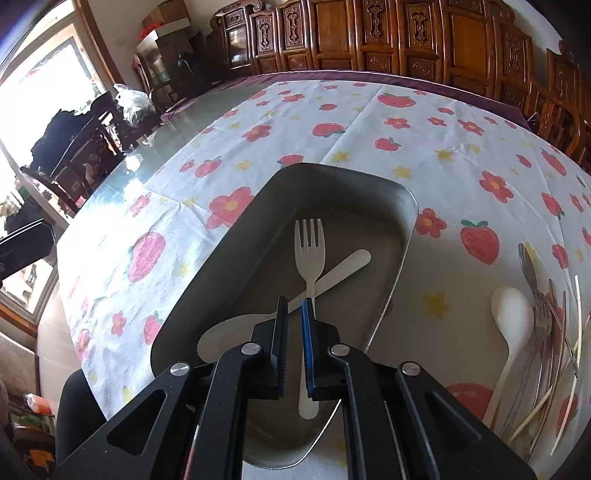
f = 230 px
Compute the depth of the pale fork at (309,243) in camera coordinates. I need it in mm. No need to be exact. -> 197 mm
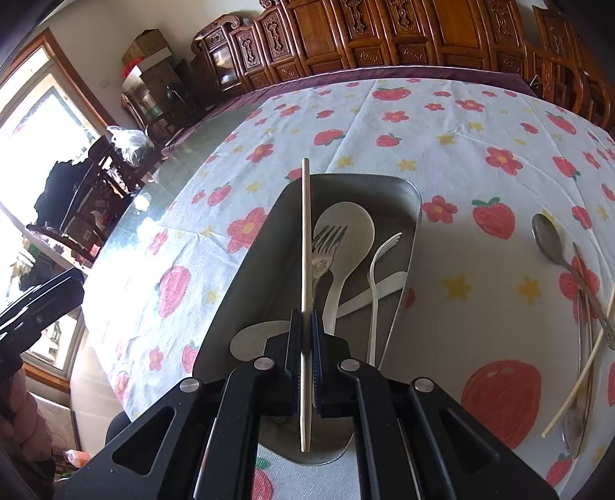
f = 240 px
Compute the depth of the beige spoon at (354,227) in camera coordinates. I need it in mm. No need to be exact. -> 199 mm
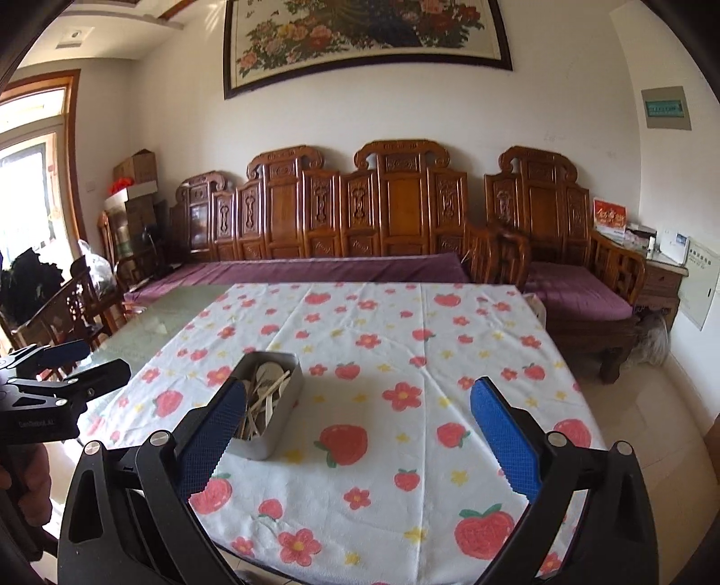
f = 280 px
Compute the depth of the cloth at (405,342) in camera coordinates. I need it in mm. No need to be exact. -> 608 mm
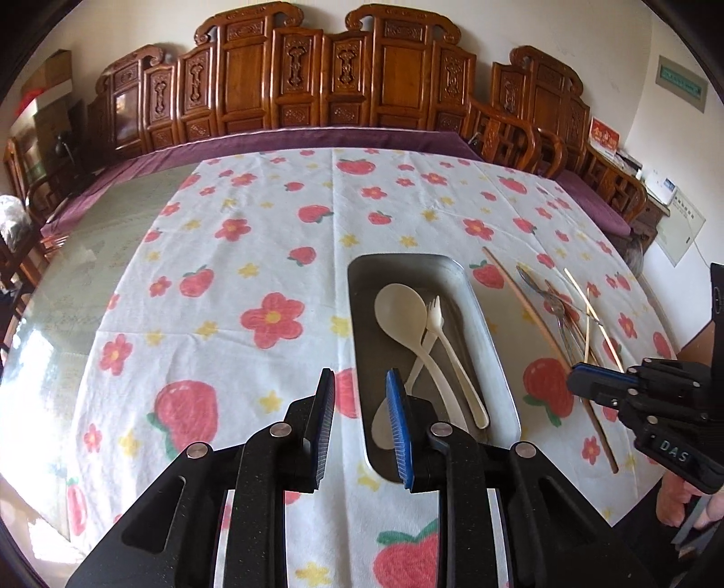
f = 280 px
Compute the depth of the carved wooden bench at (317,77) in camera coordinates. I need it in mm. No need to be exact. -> 887 mm
